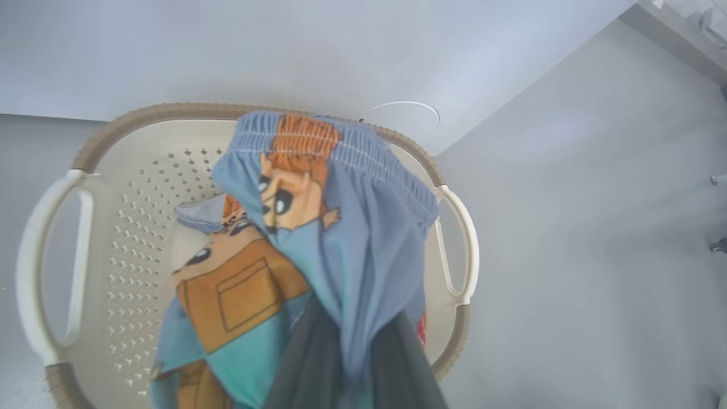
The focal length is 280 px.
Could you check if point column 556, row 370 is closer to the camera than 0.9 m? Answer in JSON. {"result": true}
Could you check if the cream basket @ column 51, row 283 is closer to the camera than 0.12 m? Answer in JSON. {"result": false}
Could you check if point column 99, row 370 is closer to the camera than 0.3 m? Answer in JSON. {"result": true}
